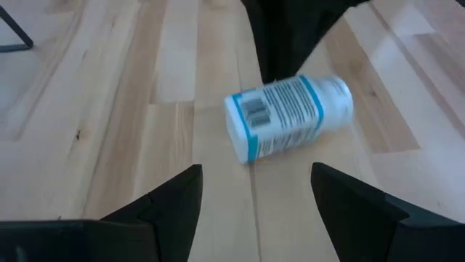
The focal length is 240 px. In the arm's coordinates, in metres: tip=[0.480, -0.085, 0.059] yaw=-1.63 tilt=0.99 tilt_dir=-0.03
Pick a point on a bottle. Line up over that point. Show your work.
Bottle: pixel (280, 113)
Where the gripper would land: (254, 216)
Gap right in the picture ~ 0.018 m
Gap up in the picture ~ 0.048 m
Picture right, in the arm's axes = (cos(yaw), sin(yaw)) = (cos(-1.63), sin(-1.63)) = (-0.059, -0.998)
Picture up, in the arm's axes = (-sin(yaw), cos(yaw)) = (0.998, -0.059)
Move = gap right * picture right + gap up * picture up = 0.018 * (-0.059, -0.998) + 0.048 * (0.998, -0.059) = (0.047, -0.021) m
Goal = tip + move = (0.480, -0.085) + (0.047, -0.021) = (0.527, -0.106) m
Distance to move = sqrt(0.047**2 + (-0.021)**2) = 0.051 m
Lined up to begin with (within 0.02 m)? 0.051 >= 0.02, so no
